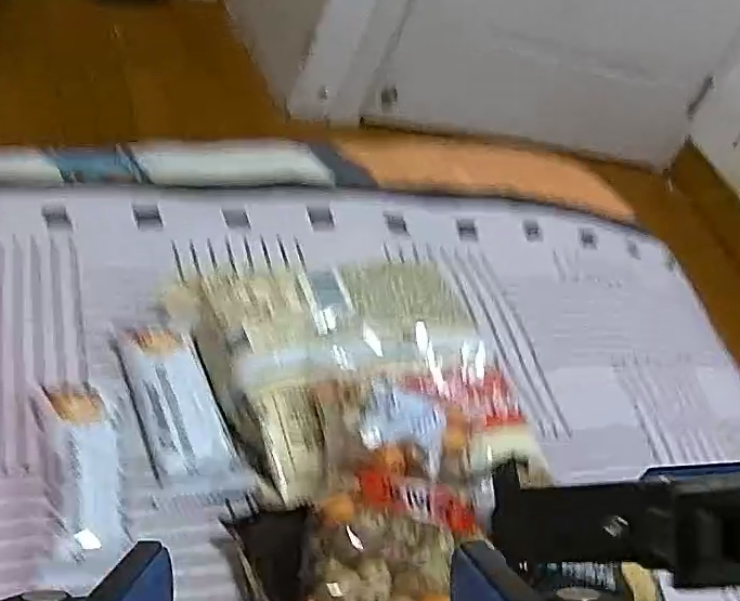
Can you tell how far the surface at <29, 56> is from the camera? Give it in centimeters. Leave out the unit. 132.3
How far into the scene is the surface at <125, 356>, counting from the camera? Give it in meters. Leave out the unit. 0.379
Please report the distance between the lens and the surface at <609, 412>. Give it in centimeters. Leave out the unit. 48.7
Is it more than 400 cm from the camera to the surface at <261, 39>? No.
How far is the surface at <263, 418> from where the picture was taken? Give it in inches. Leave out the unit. 14.0
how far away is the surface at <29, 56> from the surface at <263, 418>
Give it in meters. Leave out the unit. 1.223
